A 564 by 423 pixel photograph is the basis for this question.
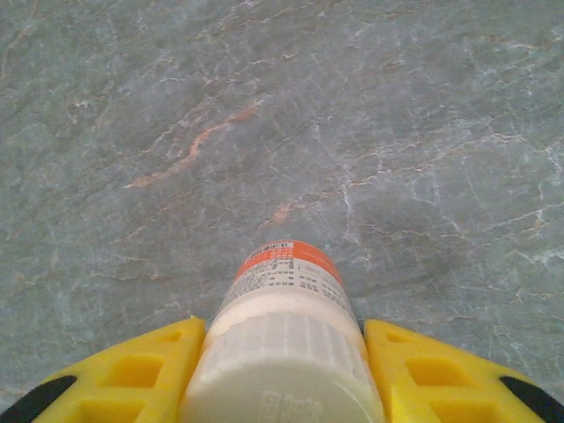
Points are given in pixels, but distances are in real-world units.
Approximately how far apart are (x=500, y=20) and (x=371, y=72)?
9.5 centimetres

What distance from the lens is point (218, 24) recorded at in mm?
332

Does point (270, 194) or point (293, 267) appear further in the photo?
point (270, 194)

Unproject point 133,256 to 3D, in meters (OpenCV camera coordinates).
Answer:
(-0.166, 0.053, 0.374)

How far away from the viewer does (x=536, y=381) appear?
0.203 feet

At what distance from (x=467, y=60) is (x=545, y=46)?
0.05 metres

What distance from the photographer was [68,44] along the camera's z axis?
40.7 cm

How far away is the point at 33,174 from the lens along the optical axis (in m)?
0.43

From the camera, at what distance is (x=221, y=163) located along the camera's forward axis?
333mm

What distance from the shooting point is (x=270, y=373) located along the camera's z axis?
6.4cm

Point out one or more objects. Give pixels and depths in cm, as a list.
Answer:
- white bottle [285,292]: 8.6 cm

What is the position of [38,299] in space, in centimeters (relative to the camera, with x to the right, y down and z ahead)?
(-31.3, 11.5, 43.2)

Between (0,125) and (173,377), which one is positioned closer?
(173,377)

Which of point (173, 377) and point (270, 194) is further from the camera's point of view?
point (270, 194)

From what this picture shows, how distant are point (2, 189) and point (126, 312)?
258mm

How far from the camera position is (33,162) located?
17.02 inches

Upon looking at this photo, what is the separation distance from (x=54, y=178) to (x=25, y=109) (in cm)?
10.4

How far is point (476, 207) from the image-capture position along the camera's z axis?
25.4cm
